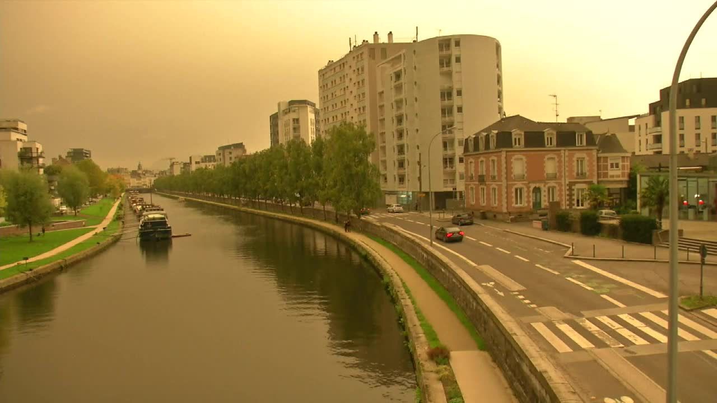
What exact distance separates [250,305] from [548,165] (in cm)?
3623

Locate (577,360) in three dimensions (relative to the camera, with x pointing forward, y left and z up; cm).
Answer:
(1506, -614, -445)

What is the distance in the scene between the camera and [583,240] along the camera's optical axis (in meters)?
39.1

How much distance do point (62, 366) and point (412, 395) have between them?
14.7 m

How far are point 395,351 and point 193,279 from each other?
76.8 ft

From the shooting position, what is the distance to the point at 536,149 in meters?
54.7

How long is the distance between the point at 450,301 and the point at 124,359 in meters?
14.6

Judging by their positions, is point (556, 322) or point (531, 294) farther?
point (531, 294)

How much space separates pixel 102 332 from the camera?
26984mm

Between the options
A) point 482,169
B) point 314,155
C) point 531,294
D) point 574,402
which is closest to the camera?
point 574,402

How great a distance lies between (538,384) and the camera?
12711mm

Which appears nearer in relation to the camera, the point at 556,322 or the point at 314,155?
the point at 556,322

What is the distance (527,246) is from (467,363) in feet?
72.9

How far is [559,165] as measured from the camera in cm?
5491

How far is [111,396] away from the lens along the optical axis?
19281mm

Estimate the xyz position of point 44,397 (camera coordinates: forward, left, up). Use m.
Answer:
(19.39, 11.34, -7.07)

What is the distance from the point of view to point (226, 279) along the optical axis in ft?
132

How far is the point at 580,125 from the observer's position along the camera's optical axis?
183 ft

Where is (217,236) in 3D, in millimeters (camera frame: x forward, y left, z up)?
(69875, 18406, -4556)

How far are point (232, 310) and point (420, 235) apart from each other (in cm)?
2166

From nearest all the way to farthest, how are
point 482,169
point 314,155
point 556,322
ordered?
point 556,322 → point 482,169 → point 314,155

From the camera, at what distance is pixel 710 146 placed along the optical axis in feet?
252

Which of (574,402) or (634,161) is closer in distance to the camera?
(574,402)
